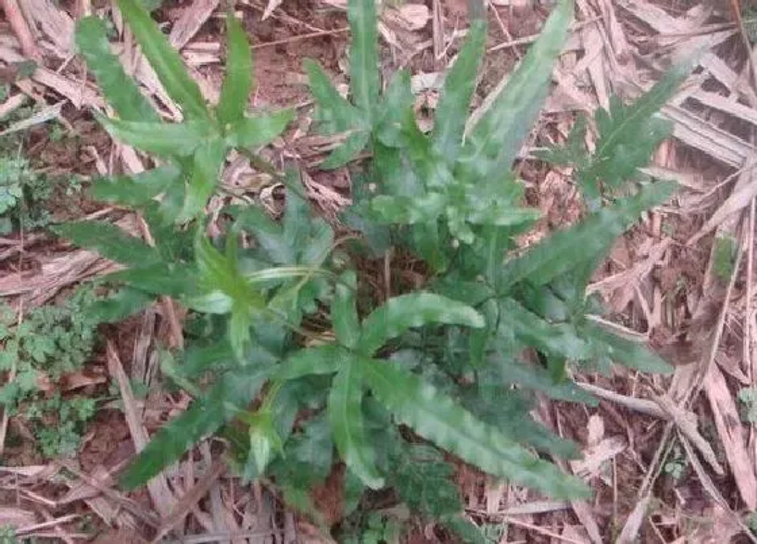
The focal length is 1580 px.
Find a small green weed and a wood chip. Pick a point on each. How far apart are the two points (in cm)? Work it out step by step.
Small green weed: at (60, 423), depth: about 78.7 cm
Wood chip: at (138, 432), depth: about 78.7 cm
Difference across the image: about 3.9 cm
Depth difference = 78.7 - 78.7 = 0.0 cm
Straight-line distance = sqrt(difference across the image^2 + depth difference^2) = sqrt(3.9^2 + 0.0^2) = 3.9 cm
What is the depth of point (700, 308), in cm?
84.7
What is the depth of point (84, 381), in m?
0.792
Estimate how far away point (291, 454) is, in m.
0.722
